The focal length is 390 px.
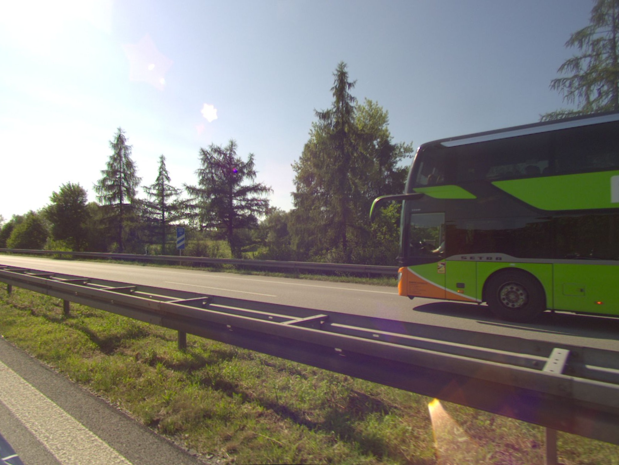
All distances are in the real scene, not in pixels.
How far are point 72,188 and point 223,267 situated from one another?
26942mm

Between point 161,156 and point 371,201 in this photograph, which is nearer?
point 371,201

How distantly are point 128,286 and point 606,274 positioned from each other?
42.8ft

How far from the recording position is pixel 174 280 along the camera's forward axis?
51.7 feet

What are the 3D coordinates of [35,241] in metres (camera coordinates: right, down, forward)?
(-39.06, 1.34, 52.56)

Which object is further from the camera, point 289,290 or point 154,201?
point 154,201

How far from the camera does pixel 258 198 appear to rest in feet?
92.4

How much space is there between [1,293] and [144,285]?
428 centimetres

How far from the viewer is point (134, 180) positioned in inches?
1573

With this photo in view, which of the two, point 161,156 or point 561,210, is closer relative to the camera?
point 561,210

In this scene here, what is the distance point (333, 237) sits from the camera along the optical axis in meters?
20.4

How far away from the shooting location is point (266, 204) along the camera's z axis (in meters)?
27.5

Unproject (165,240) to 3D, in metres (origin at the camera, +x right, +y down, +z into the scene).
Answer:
(-12.21, 0.67, 31.88)

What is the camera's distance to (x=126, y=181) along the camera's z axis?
127 ft

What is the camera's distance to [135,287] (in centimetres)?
1259

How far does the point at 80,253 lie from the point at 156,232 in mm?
8867

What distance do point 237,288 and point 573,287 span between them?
368 inches

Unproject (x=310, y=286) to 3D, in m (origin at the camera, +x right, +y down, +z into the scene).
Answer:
(0.02, 1.97, 14.52)

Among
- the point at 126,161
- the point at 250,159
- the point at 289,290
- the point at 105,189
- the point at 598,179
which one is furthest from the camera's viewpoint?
the point at 126,161

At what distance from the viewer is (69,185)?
1649 inches

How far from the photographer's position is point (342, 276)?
20.3m

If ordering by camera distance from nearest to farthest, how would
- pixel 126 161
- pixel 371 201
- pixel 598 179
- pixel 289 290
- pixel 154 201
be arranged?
pixel 598 179
pixel 289 290
pixel 371 201
pixel 154 201
pixel 126 161

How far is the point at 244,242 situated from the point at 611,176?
21703 mm
